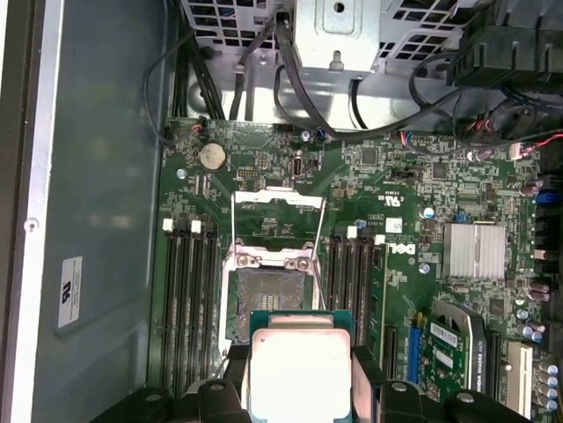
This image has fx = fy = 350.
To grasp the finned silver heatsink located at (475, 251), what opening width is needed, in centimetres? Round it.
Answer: 5 centimetres
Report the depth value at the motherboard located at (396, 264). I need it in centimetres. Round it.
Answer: 28 centimetres
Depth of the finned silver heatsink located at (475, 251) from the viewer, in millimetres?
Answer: 266 millimetres
